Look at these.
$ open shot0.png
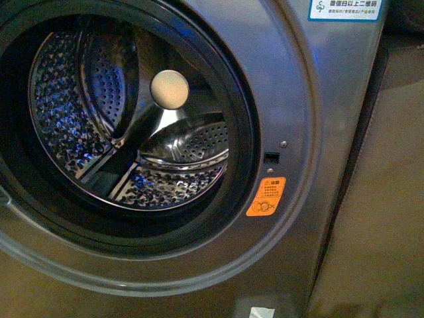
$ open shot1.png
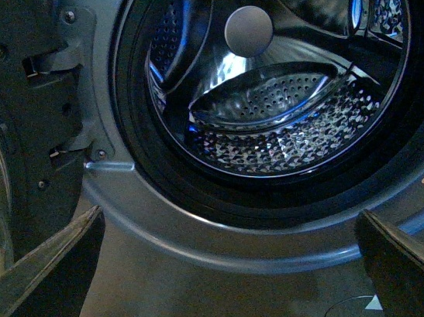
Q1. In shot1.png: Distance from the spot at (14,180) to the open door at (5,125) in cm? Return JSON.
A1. {"value_cm": 4.8}

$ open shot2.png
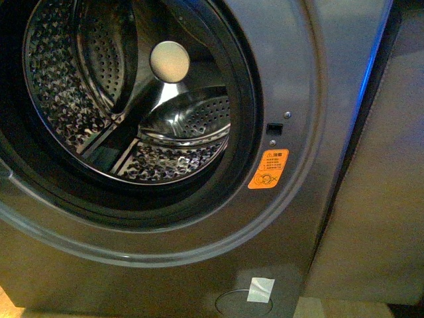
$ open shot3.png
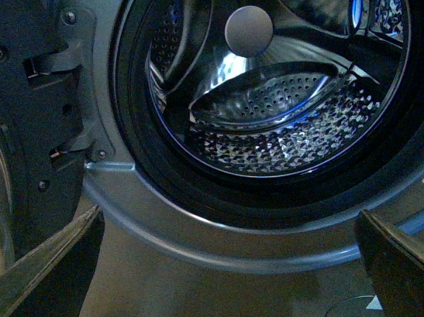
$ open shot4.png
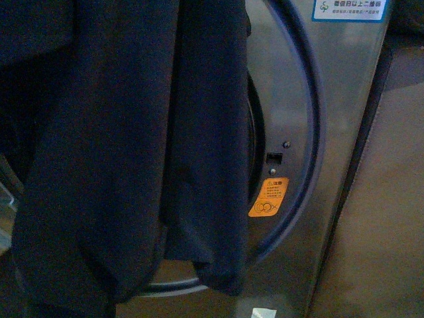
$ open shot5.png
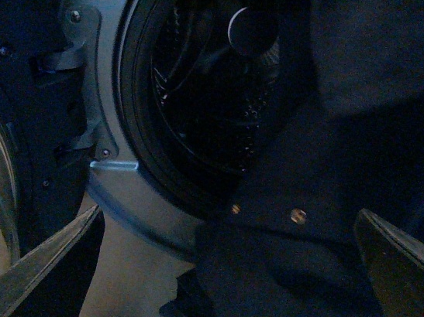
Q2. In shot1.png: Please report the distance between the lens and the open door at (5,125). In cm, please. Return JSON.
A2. {"value_cm": 22.6}

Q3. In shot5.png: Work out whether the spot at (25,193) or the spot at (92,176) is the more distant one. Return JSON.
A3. {"value": "spot at (92,176)"}

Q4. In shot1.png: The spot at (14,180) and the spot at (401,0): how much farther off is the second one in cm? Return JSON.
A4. {"value_cm": 8.6}

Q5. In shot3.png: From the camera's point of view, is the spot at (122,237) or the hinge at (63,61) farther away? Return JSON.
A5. {"value": "spot at (122,237)"}

